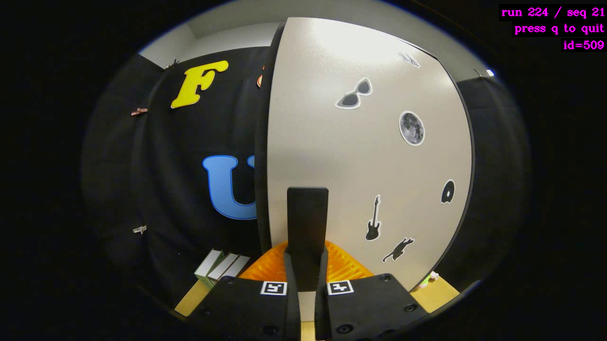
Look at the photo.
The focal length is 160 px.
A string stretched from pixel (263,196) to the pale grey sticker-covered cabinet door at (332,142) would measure 8.5 centimeters.
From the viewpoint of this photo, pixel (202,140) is 60.9 centimeters away.
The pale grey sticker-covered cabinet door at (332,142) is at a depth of 13.6 centimeters.
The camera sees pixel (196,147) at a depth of 60.8 centimeters.
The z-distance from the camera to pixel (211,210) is 63.0 centimeters.
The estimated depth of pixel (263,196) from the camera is 13.9 centimeters.
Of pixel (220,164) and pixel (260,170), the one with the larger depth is pixel (220,164).
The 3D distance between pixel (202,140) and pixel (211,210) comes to 38.8 centimeters.
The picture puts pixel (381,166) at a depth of 14.3 centimeters.
